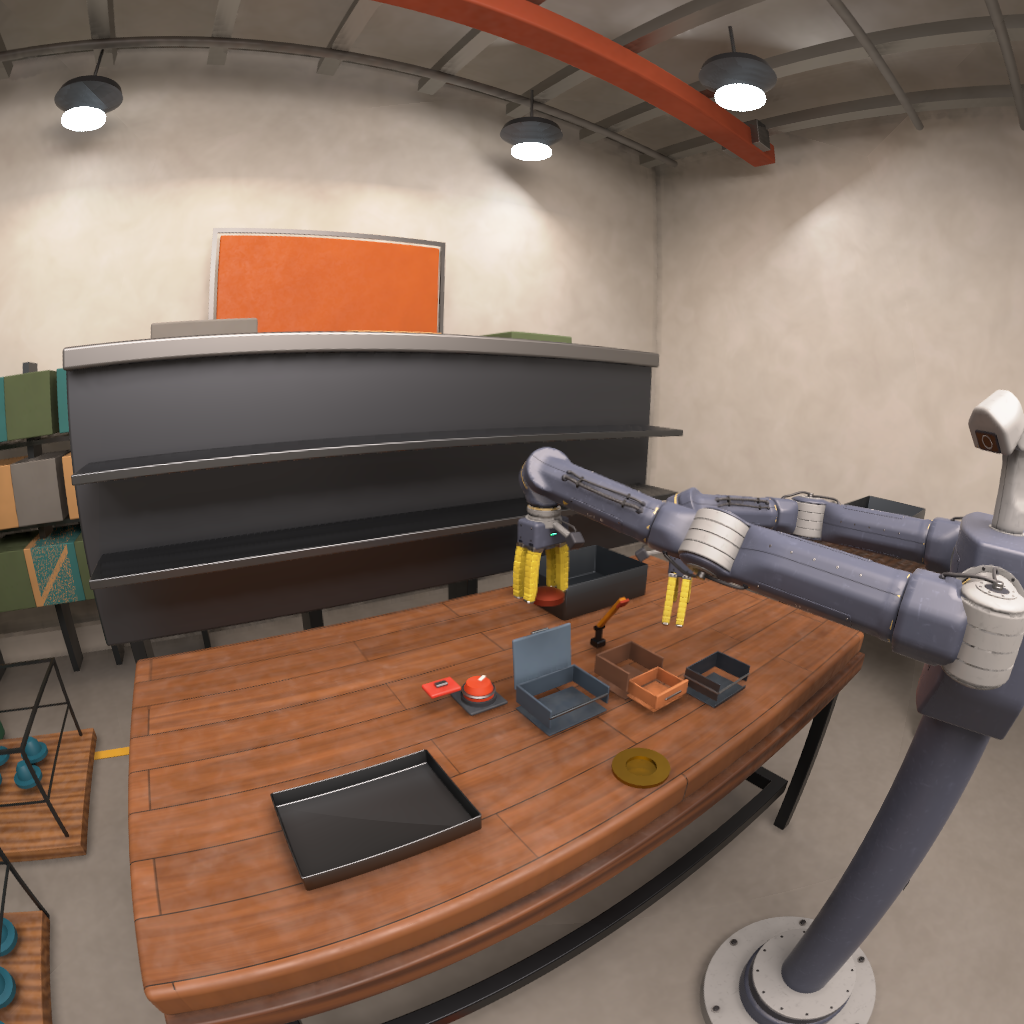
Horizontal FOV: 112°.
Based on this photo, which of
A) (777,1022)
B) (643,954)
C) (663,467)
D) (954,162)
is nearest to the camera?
(777,1022)

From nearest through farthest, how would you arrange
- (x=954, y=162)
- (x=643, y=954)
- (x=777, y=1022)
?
1. (x=777, y=1022)
2. (x=643, y=954)
3. (x=954, y=162)

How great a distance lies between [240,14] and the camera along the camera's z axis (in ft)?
6.120

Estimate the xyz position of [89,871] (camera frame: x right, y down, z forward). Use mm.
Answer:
(-1491, 1269, 1111)

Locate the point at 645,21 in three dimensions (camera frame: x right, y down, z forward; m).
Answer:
(0.839, -3.082, 2.207)

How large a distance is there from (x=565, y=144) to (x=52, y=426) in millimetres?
4399

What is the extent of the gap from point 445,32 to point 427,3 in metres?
1.006

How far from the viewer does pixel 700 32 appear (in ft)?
7.291

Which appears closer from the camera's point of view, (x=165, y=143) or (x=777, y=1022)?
(x=777, y=1022)

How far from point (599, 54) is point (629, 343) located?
2.815 m

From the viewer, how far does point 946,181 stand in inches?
89.75

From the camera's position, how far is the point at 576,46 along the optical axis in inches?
82.07

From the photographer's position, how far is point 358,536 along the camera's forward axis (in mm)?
1368

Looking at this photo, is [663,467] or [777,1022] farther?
[663,467]

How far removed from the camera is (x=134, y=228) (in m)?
2.299

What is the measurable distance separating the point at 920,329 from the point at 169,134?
521.3 cm

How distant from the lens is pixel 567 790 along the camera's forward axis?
0.835 metres

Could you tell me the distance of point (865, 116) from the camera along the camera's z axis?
2.371 metres

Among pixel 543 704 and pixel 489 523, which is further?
pixel 489 523

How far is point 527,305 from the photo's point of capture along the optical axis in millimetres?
4009

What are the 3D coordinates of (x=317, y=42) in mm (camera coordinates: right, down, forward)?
(-1310, -3162, 2366)

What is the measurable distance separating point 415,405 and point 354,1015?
180.3cm

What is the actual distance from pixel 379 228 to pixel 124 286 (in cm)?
175.6
